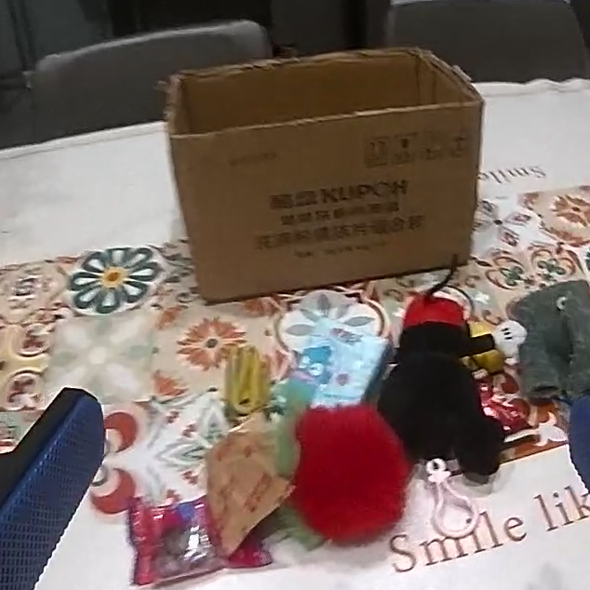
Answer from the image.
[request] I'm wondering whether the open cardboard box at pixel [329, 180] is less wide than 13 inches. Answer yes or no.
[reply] Yes
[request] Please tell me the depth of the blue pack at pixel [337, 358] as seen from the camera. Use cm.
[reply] I'd estimate 35.3 centimeters.
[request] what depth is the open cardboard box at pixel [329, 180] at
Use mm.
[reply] It's about 412 millimeters away.
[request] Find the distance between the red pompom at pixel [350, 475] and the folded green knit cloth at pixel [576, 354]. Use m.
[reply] Estimated: 0.173 meters.
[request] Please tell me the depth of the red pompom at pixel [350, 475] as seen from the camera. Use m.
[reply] About 0.277 meters.
